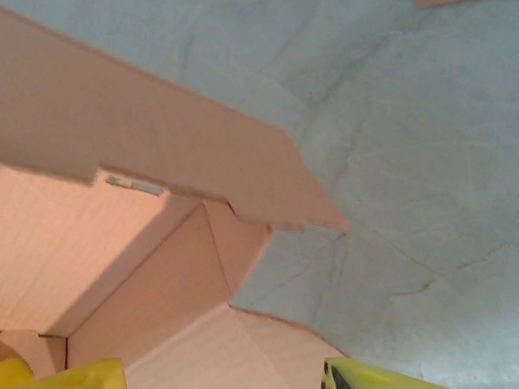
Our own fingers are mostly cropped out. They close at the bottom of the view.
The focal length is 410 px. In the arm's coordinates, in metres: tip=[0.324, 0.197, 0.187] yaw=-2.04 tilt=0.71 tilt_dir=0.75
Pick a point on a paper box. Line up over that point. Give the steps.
Paper box: pixel (38, 147)
Spot straight below the gripper: (419, 231)
Gap right in the picture ~ -0.009 m
Gap up in the picture ~ 0.053 m
Picture right, in the arm's axes = (cos(yaw), sin(yaw)) = (cos(-2.04), sin(-2.04)) = (-0.452, -0.892)
Picture up, in the arm's axes = (-sin(yaw), cos(yaw)) = (0.892, -0.452)
Move = gap right * picture right + gap up * picture up = -0.009 * (-0.452, -0.892) + 0.053 * (0.892, -0.452) = (0.051, -0.016) m
Goal = tip + move = (0.324, 0.197) + (0.051, -0.016) = (0.375, 0.181) m
Distance to move = sqrt(0.051**2 + (-0.016)**2) = 0.053 m
Lined up already (within 0.02 m)? 0.053 >= 0.02, so no
